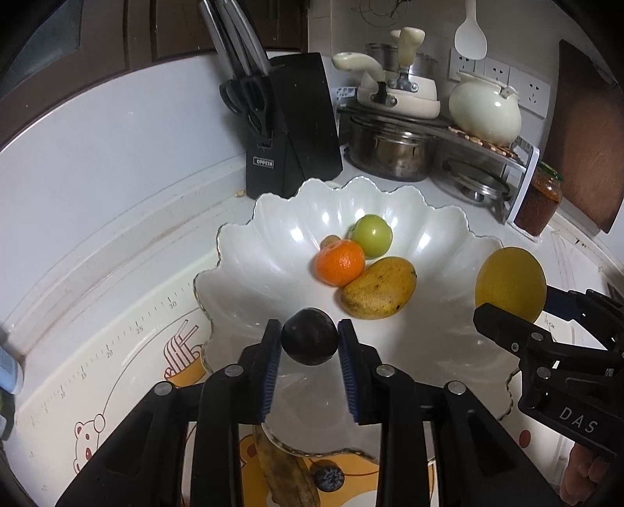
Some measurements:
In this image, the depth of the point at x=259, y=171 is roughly 33.4 cm.
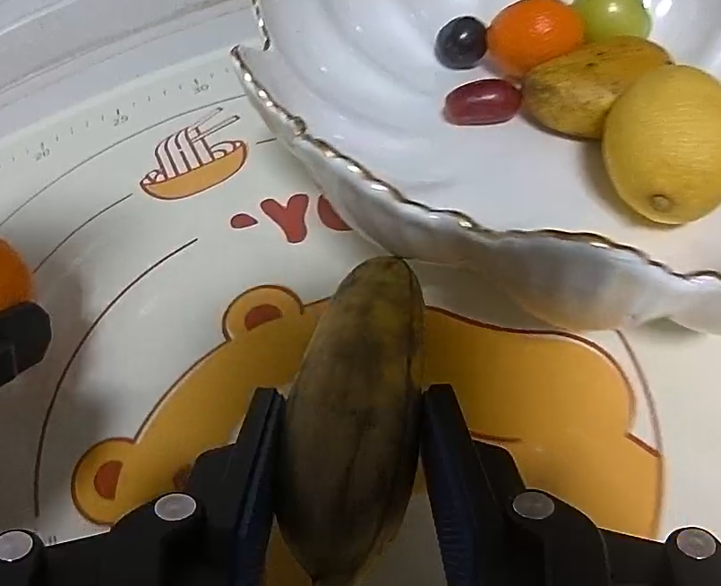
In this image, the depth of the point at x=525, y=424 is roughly 15.4 cm.
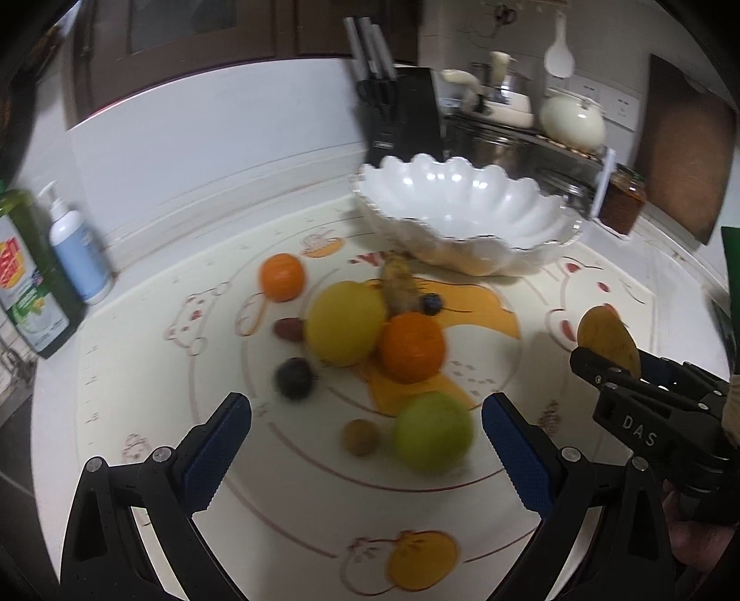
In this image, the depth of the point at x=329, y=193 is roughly 44.9 cm.
